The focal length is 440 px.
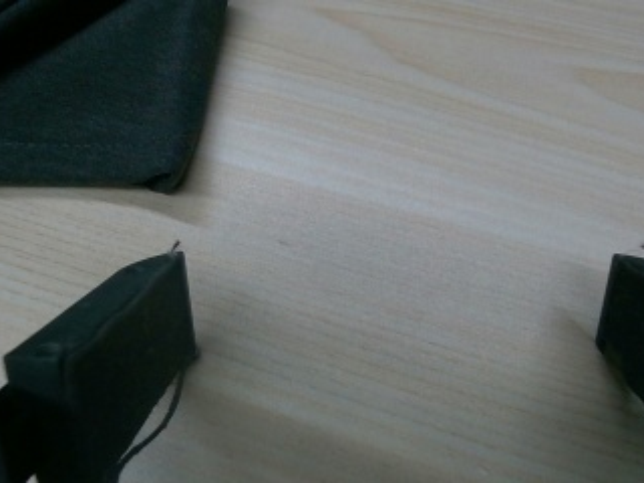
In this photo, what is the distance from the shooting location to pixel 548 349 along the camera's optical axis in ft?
0.361

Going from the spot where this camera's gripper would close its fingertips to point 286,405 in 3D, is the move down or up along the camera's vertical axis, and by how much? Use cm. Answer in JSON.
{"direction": "down", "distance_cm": 3.5}

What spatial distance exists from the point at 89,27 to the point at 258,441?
162 millimetres

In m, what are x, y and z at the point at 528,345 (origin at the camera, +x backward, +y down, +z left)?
(-0.111, 0.027, -0.054)

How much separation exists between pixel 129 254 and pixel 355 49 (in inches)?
4.20

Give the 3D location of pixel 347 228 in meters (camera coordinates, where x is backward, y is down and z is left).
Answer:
(-0.130, -0.004, -0.008)

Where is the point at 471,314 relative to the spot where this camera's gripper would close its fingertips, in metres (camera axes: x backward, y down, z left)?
(-0.004, 0.013, -0.023)

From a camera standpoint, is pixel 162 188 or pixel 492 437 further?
pixel 162 188

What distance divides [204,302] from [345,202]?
1.98 inches

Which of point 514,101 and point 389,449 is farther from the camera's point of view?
point 514,101

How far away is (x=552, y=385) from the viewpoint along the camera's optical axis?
0.106 metres

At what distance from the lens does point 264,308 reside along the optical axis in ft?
0.399

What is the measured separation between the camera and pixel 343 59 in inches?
6.33

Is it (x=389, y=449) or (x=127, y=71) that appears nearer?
(x=389, y=449)

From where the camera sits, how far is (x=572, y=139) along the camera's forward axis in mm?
138

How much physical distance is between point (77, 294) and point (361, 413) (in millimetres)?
86

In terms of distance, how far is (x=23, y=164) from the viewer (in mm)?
147

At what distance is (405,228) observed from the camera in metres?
0.129

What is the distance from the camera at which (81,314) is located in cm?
6.6

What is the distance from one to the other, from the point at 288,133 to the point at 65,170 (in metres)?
0.071

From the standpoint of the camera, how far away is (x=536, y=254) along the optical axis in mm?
122

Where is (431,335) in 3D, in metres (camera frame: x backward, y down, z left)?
(-0.114, 0.025, -0.029)

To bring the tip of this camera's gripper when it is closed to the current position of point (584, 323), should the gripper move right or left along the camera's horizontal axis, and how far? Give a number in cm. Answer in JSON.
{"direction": "right", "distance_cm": 5.3}

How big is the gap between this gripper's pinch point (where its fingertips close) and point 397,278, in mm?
12

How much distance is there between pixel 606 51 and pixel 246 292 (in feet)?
0.511
